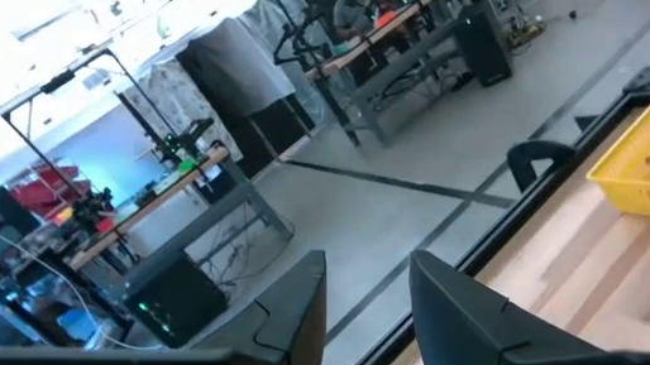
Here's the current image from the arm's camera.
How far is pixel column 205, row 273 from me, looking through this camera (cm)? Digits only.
308.3
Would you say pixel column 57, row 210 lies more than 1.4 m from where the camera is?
Yes.
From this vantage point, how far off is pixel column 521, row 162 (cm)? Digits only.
58.4
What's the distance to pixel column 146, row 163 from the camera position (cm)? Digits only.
424.0
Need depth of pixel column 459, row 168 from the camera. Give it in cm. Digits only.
256.8
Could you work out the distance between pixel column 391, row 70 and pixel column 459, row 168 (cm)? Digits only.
133.5
